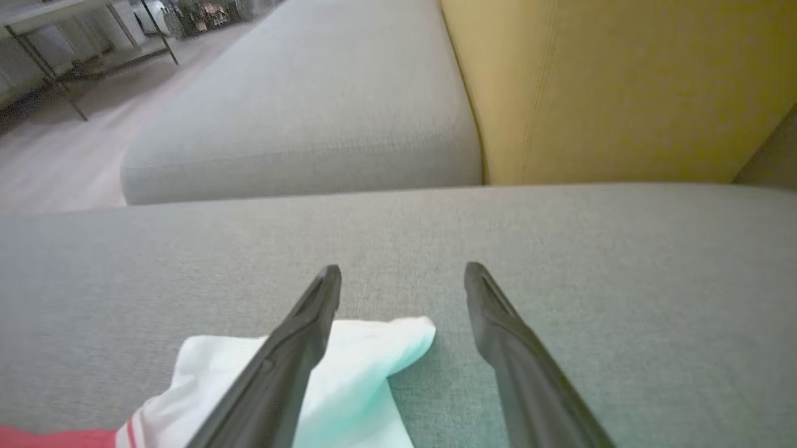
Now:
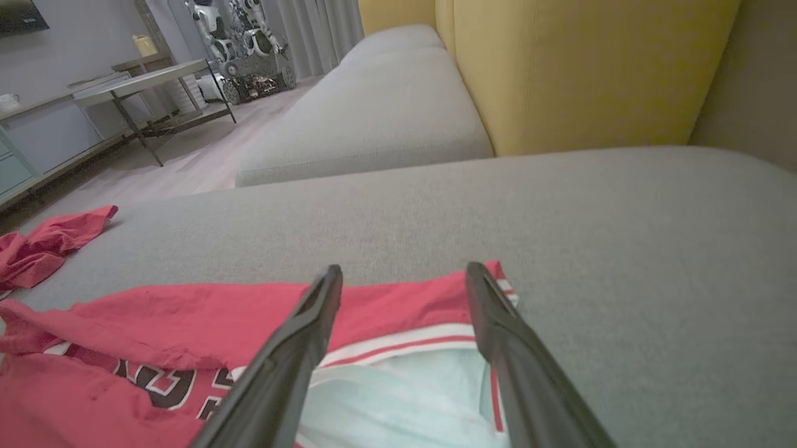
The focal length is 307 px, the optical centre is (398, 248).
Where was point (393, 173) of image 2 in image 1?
[315, 225]
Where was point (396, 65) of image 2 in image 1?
[360, 4]
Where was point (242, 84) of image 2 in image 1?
[187, 16]
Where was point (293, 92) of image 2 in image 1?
[249, 27]
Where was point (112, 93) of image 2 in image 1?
[8, 29]
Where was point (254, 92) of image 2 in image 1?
[202, 25]
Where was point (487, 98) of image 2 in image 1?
[479, 69]
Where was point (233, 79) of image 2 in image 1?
[176, 9]
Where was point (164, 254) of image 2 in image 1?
out of view
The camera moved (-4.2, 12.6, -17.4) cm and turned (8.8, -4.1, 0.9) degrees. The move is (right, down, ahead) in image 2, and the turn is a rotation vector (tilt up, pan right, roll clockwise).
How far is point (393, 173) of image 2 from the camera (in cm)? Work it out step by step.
In image 1: (315, 225)
Lens distortion: small
Without the rotation = (315, 225) rotated by (-8.8, 4.1, -0.9) degrees = (338, 273)
Shift in y = 273 - 173 = 100 px
Pixels from centre = 273 - 248 = 25 px
Depth = (focal length × move down - pixels from centre × move ahead) / shift = (307 × 12.6 - 25 × (-17.4)) / 100 = (3868.2 - (-435)) / 100 = 4303.2 / 100 = 43.0 cm
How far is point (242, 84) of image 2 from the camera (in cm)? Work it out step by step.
In image 1: (187, 16)
Lens distortion: too large to triangulate
Depth by eye ≈ 294.9 cm
